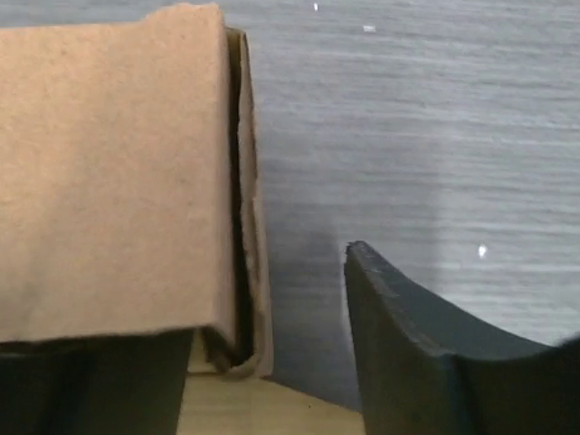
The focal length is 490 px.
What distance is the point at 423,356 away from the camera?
0.072m

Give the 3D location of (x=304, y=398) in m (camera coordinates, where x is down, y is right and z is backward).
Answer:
(0.058, 0.005, -0.162)

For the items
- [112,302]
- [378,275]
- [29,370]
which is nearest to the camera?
[29,370]

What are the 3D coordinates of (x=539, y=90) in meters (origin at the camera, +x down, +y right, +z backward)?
(-0.047, 0.092, -0.179)

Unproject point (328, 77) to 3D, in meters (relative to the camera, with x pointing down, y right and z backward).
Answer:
(-0.051, 0.014, -0.177)

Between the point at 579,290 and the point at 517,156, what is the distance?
5.0cm

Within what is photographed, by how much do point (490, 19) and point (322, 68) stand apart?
68mm

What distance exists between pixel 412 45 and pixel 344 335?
10.7 cm

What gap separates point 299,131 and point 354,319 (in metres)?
0.072

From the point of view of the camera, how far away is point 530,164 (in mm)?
175

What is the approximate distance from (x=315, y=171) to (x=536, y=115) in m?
0.084

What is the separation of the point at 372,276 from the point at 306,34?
0.346 feet

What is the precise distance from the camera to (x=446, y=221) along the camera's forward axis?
0.562 ft

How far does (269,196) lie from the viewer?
0.170 metres

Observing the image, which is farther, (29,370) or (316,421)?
(316,421)

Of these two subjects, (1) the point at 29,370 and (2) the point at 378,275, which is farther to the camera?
(2) the point at 378,275

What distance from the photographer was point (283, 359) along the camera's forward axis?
0.163m

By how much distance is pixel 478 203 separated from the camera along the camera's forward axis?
17.3cm

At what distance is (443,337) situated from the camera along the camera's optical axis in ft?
0.255

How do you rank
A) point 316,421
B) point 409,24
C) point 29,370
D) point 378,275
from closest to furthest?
point 29,370 → point 378,275 → point 316,421 → point 409,24

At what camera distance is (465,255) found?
170 mm

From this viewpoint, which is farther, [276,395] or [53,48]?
[276,395]

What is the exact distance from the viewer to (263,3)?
7.09 inches
